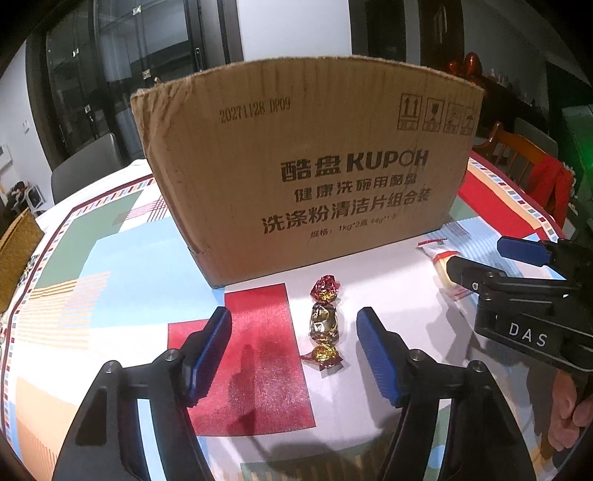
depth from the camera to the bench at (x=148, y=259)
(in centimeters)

roughly 20 cm

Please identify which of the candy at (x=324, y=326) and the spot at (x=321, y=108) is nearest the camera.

the spot at (x=321, y=108)

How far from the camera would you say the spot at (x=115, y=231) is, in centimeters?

roughly 25 cm

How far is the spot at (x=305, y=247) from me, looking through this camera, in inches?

roughly 6 in

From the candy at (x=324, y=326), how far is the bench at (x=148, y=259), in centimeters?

roughly 19 cm

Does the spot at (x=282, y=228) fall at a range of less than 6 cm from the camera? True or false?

false

